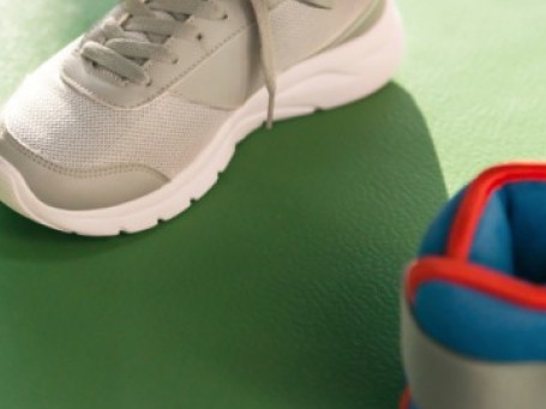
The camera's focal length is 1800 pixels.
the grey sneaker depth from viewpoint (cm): 90.8
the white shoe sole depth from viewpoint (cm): 91.0
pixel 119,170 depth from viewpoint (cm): 88.1
